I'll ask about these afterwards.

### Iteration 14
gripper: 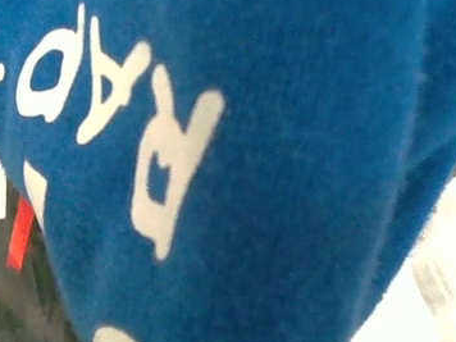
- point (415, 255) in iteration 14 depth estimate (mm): 230

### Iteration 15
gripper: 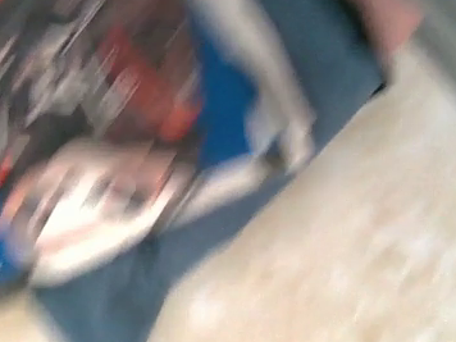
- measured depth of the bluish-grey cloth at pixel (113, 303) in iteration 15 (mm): 257
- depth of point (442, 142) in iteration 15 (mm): 294
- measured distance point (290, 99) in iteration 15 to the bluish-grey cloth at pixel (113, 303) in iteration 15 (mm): 136
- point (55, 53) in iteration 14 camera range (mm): 77
